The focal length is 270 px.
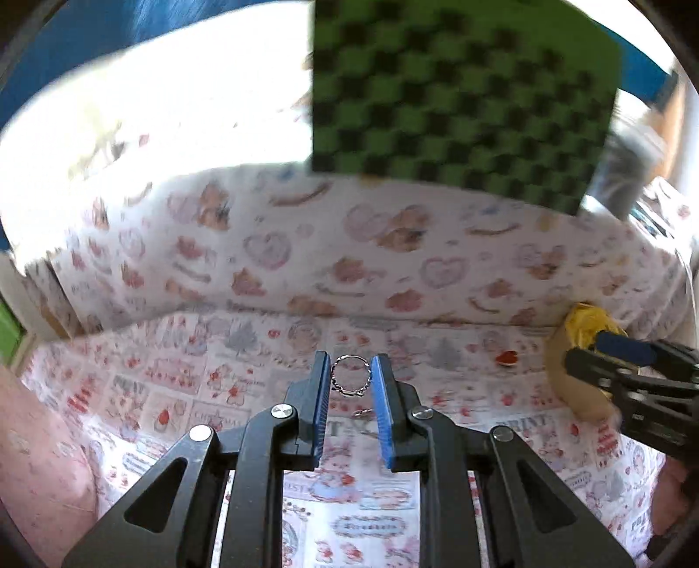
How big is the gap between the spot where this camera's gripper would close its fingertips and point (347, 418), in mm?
67

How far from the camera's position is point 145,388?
0.574ft

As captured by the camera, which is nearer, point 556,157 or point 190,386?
point 556,157

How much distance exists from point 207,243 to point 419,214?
155 millimetres

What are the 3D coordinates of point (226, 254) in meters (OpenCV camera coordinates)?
(-0.093, -0.029, 0.190)

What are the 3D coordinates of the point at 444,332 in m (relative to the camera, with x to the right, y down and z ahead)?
(0.087, 0.037, 0.231)

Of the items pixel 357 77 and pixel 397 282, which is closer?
pixel 357 77

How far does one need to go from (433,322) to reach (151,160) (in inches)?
11.53

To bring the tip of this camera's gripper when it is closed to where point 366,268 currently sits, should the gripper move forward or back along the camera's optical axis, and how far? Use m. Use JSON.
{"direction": "forward", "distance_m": 0.064}

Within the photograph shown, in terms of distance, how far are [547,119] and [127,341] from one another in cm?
38.6

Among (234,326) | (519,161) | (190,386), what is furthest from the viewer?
(234,326)

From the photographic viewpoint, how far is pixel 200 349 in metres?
0.205

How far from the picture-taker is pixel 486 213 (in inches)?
6.12

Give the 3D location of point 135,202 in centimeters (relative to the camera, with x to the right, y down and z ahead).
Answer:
(-16.5, -6.9, 15.1)

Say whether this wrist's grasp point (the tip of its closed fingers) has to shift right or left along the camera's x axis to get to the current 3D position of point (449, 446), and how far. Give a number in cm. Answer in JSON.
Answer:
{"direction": "right", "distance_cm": 2.8}

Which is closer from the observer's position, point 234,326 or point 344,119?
point 344,119

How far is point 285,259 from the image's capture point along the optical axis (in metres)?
0.191

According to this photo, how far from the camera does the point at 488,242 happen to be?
0.172 metres

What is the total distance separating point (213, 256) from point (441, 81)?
0.632 feet

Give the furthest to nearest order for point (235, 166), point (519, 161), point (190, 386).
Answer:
point (190, 386), point (235, 166), point (519, 161)

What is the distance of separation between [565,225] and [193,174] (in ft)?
0.886

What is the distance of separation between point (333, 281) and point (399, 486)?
156mm

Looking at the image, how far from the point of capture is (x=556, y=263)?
17.7 centimetres

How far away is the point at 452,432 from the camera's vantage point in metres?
0.067

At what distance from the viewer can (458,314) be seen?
0.758ft

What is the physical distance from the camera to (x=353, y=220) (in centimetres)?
16.6

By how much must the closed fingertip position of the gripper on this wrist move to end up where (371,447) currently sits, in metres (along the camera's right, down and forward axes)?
(0.016, 0.069, 0.027)
